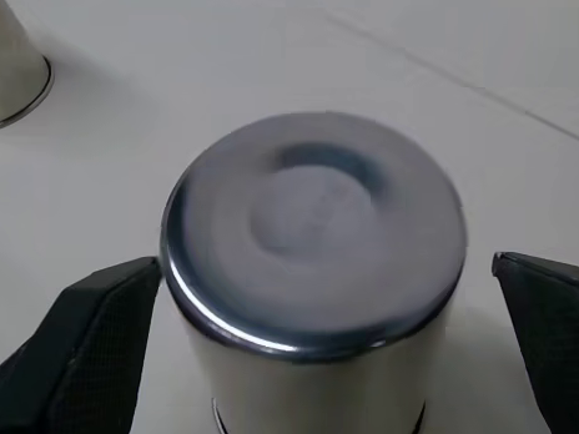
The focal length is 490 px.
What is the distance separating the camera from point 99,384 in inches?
2.65

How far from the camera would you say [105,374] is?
0.07 metres

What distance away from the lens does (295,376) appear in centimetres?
7.5

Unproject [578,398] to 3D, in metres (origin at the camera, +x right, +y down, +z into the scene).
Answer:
(0.043, 0.027, 0.074)

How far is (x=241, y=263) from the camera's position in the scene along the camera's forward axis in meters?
0.08

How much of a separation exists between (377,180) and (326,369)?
35 millimetres

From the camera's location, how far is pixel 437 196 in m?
0.09

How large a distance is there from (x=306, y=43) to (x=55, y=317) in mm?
210

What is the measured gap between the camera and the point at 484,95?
0.22m

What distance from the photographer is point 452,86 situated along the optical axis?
222 millimetres

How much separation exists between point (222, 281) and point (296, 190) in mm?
21

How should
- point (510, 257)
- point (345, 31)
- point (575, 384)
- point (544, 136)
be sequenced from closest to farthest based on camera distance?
point (575, 384), point (510, 257), point (544, 136), point (345, 31)

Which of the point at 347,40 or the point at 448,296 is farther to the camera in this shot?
the point at 347,40

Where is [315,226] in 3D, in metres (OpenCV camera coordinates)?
(0.004, 0.002, 0.083)

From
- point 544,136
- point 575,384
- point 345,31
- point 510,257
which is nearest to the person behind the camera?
point 575,384

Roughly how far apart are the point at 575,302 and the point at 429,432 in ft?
0.19

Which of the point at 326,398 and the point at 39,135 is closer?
the point at 326,398

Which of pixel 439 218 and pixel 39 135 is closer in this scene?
pixel 439 218

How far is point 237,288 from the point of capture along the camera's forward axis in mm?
76

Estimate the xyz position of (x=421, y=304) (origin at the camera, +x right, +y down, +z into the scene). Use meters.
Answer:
(0.020, 0.013, 0.075)

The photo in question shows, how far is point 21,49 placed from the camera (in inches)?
8.43

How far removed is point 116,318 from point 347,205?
4.2cm

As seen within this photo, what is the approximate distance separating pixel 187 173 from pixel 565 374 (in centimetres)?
7.3
